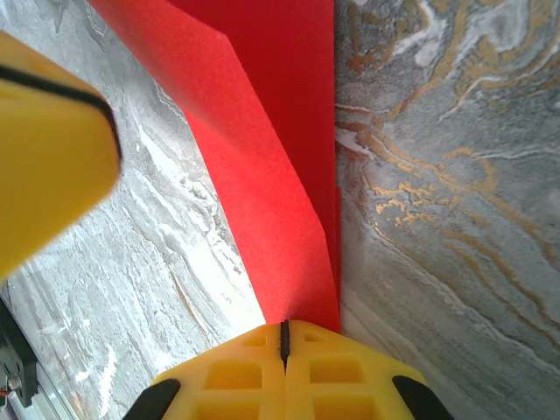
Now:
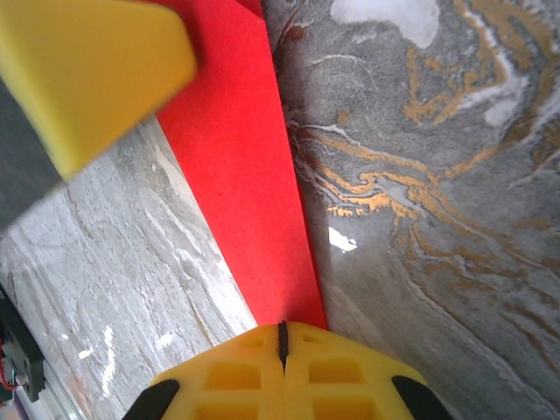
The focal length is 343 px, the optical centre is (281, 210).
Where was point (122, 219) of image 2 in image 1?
[110, 202]
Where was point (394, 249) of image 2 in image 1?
[349, 194]
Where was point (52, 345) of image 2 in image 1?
[45, 344]
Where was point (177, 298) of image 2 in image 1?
[161, 275]
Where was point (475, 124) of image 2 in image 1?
[408, 67]
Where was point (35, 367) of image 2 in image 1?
[28, 370]
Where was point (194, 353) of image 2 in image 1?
[178, 329]
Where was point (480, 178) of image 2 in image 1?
[416, 116]
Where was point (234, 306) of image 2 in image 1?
[213, 274]
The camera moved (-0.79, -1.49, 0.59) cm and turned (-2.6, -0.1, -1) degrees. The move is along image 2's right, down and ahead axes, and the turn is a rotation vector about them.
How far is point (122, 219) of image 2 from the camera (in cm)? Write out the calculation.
Match in image 1: (110, 202)
Lens distortion: small
With the camera's turn undone = (110, 202) rotated by (2.6, 0.1, 1) degrees = (111, 183)
Shift in y = 183 - 219 = -36 px
Pixels from centre = 183 - 210 = -27 px
Depth = (focal length * move down - pixels from centre * move ahead) / shift = (343 * (-1.49) - (-27) * 0.59) / (-36) = (-511.07 - (-15.93)) / (-36) = -495.14 / (-36) = 13.8 cm
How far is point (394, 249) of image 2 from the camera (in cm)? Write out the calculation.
Match in image 1: (349, 194)
Lens distortion: small
With the camera's turn undone = (349, 194) rotated by (2.6, 0.1, 1) degrees = (350, 180)
Shift in y = 180 - 249 = -69 px
Pixels from centre = 180 - 210 = -30 px
Depth = (focal length * move down - pixels from centre * move ahead) / shift = (343 * (-1.49) - (-30) * 0.59) / (-69) = (-511.07 - (-17.7)) / (-69) = -493.37 / (-69) = 7.2 cm
